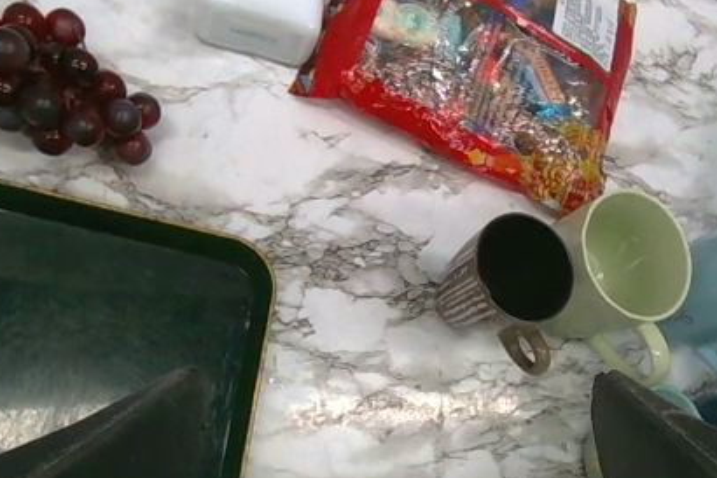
**Please determine whether the green tray at (x=39, y=307) is within 650 millimeters of the gripper's fingertips in straight-line distance.**
yes

**Which side of the image should the mug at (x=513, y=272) move toward to become horizontally centred?**
left

